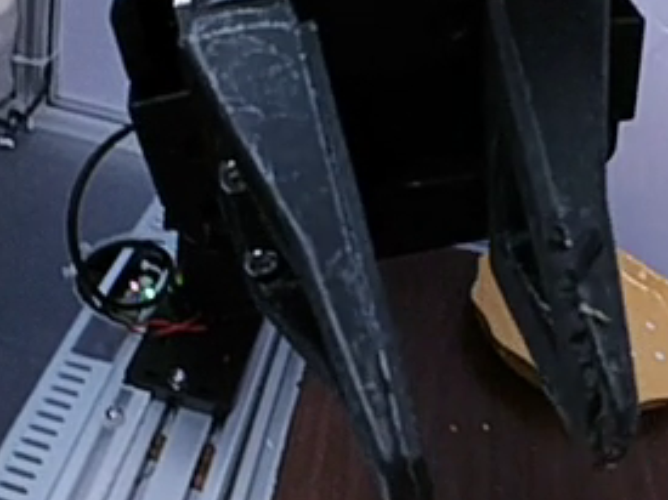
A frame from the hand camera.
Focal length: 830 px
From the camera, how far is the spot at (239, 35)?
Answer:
approximately 12.5 cm
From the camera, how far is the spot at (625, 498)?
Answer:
approximately 48.5 cm
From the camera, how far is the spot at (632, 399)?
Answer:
approximately 9.8 cm
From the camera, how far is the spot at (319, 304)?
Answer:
approximately 10.8 cm
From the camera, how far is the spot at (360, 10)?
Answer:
approximately 13.5 cm
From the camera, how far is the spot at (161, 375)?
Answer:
approximately 49.7 cm
